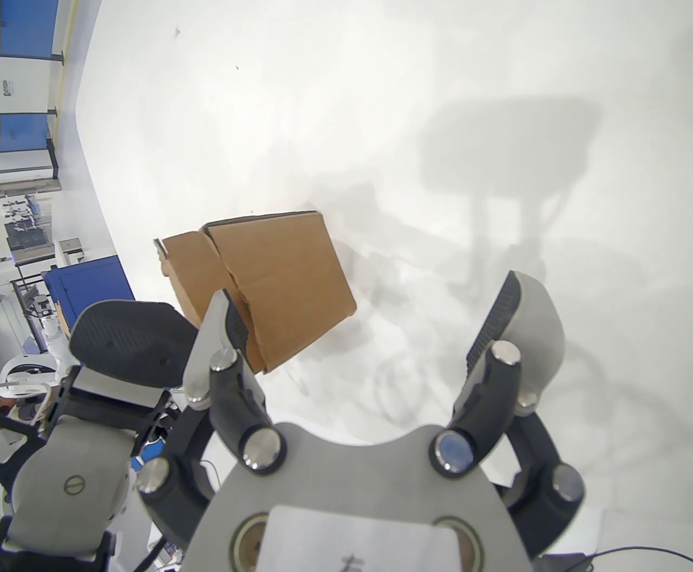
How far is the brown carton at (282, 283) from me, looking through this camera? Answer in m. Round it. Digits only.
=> 0.15
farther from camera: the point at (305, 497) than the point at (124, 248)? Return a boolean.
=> False
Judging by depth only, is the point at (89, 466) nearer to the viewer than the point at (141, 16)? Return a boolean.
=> True
